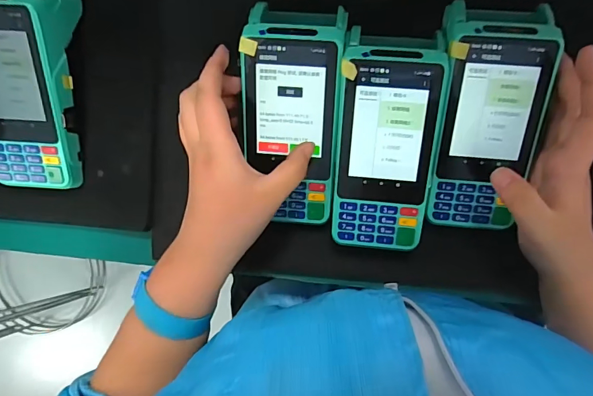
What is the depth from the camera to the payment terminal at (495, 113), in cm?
30.7
